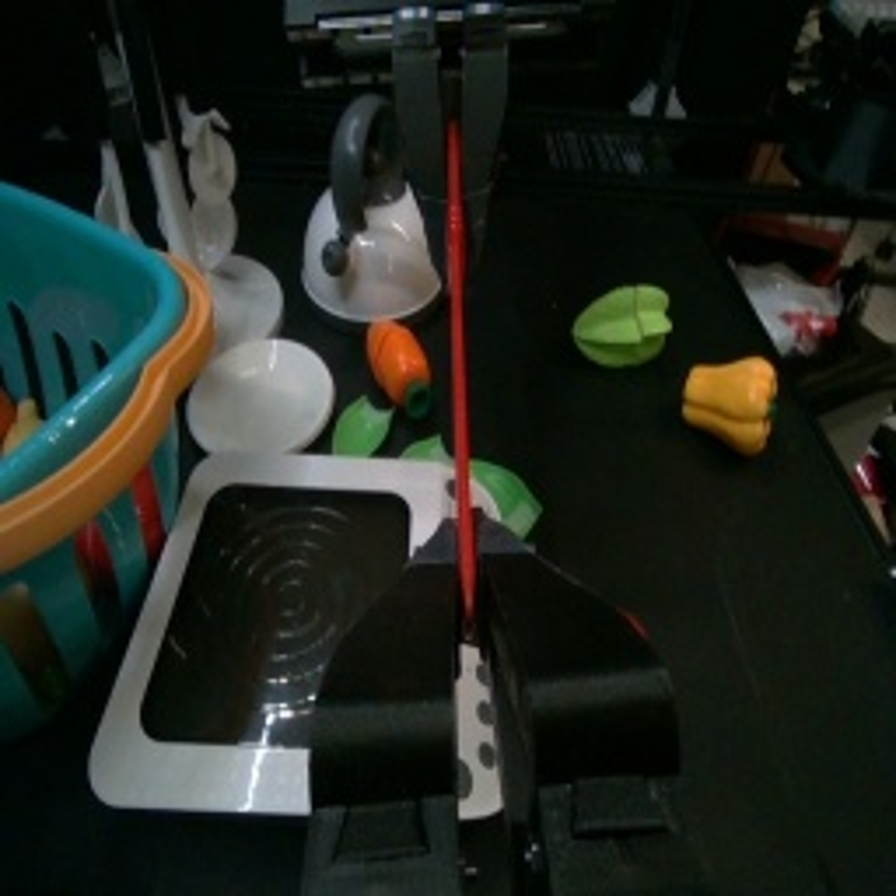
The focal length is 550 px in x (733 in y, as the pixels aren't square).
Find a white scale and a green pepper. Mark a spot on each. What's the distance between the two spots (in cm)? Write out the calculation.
White scale: pixel (302, 631), depth ≈ 24.4 cm
Green pepper: pixel (628, 323), depth ≈ 42.2 cm
Gap in the image plane ≈ 24.4 cm
Depth gap = 42.2 - 24.4 = 17.8 cm
Distance = √(gap in the image plane² + depth gap²) = √(24.4² + 17.8²) = 30.2 cm
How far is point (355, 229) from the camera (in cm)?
36.5
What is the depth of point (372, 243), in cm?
37.3
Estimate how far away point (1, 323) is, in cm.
29.9
